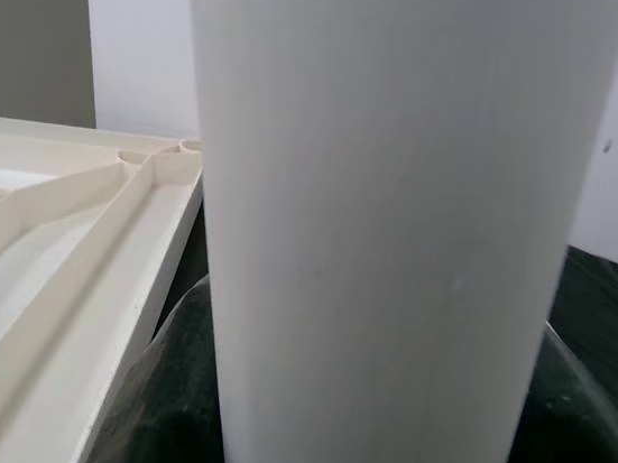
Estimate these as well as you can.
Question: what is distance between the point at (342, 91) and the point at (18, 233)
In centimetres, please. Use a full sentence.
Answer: Measured point to point, the point at (342, 91) and the point at (18, 233) are 28.8 cm apart.

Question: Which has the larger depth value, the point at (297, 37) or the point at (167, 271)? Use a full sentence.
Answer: Ranking the point at (297, 37) and the point at (167, 271) by depth, the farther comes out as the point at (167, 271).

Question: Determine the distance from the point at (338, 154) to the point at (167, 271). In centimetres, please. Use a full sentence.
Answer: The distance separating the point at (338, 154) and the point at (167, 271) is roughly 22.3 cm.

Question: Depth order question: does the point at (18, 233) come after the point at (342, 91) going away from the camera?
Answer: yes

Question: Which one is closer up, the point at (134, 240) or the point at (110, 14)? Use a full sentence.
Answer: Weighing the point at (134, 240) against the point at (110, 14) for camera distance, the nearer is the point at (134, 240).

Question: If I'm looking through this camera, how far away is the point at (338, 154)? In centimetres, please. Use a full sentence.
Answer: Seen from the camera, the point at (338, 154) lies at a depth of 4.9 cm.

